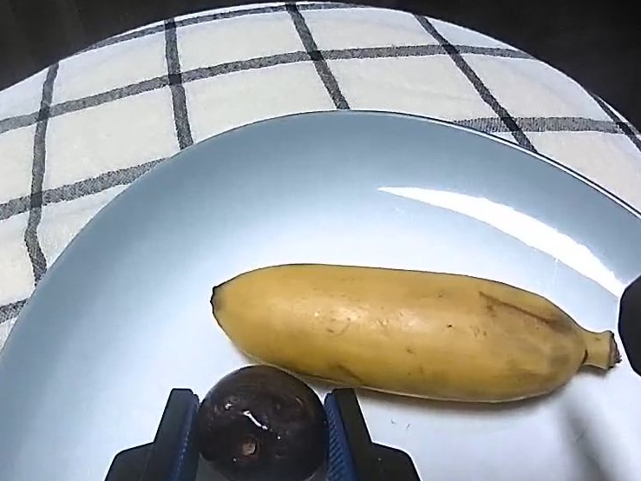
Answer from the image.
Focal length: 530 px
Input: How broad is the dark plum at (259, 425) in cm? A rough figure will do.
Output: 3 cm.
